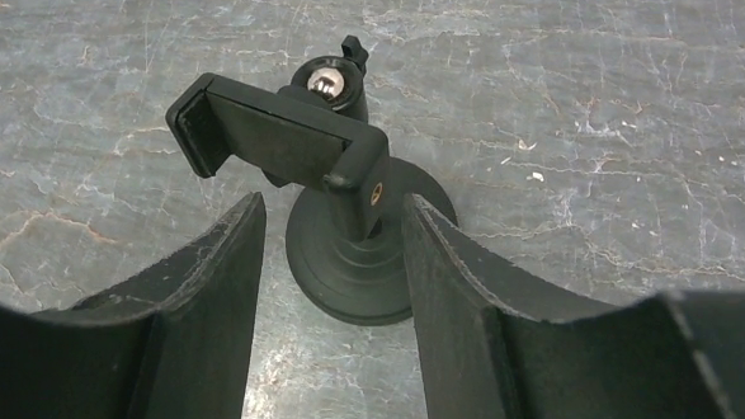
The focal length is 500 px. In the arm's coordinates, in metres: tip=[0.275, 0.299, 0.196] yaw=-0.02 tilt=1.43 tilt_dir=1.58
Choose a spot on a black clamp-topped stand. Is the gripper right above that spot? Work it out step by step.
Black clamp-topped stand: at (307, 135)
Spot straight below the gripper: (334, 206)
Error right in the image ≈ -0.007 m
Error up in the image ≈ 0.020 m
Image right, in the arm's axes = (cos(yaw), sin(yaw)) = (cos(-0.02), sin(-0.02)) = (1.000, -0.020)
Image up, in the arm's axes = (-sin(yaw), cos(yaw)) = (0.020, 1.000)
Move = error right × image right + error up × image up = -0.007 × (1.000, -0.020) + 0.020 × (0.020, 1.000) = (-0.007, 0.020) m
Target = tip + move = (0.275, 0.299) + (-0.007, 0.020) = (0.268, 0.319) m
Length of the move = √((-0.007)² + 0.020²) = 0.021 m
Lined up (within 0.02 m)? 0.021 ≥ 0.02, so no
